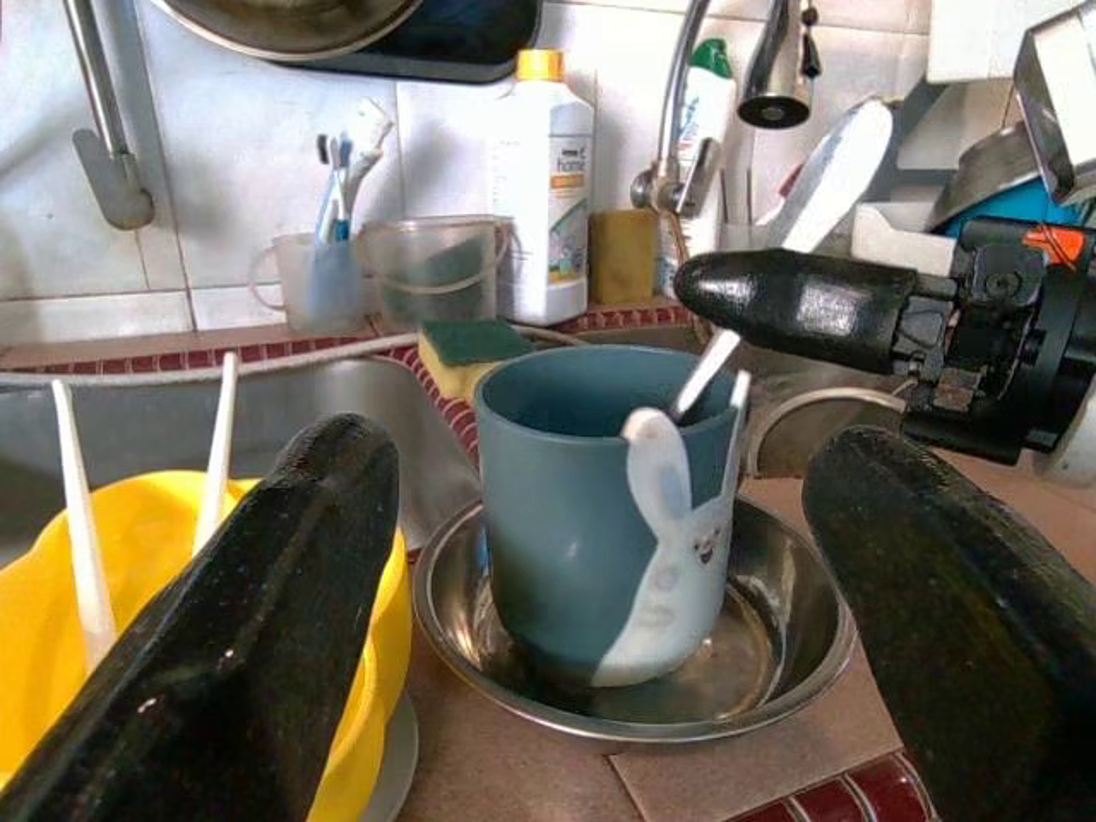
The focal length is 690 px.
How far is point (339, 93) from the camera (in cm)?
58.2
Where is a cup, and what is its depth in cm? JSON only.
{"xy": [607, 526], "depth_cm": 19.7}
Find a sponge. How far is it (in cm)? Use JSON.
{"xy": [458, 351], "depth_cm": 47.3}
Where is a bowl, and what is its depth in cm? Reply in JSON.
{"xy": [778, 646], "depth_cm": 23.4}
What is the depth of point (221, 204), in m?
0.58
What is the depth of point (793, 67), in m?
0.49
